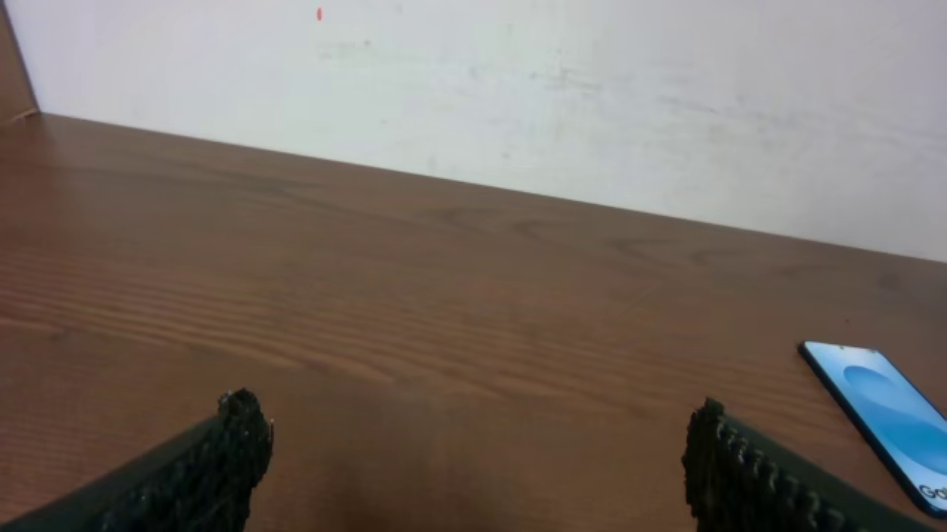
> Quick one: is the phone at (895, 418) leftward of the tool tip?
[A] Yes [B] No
B
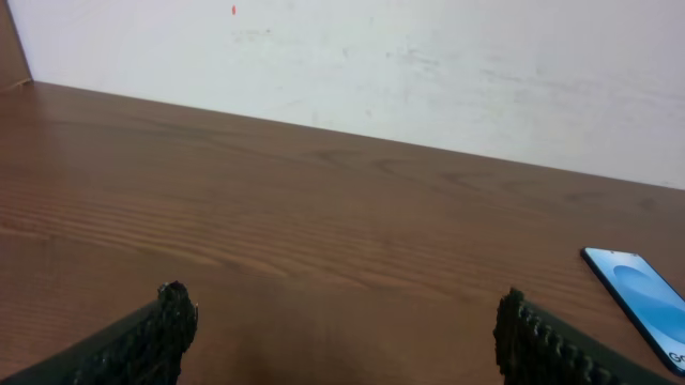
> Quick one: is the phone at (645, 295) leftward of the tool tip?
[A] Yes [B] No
B
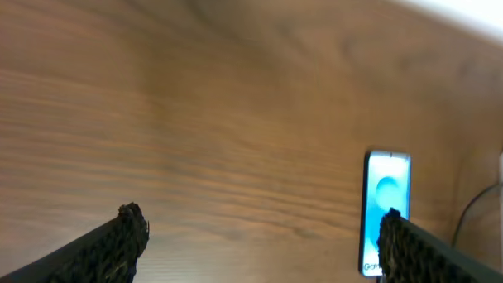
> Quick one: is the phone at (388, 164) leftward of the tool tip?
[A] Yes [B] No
B
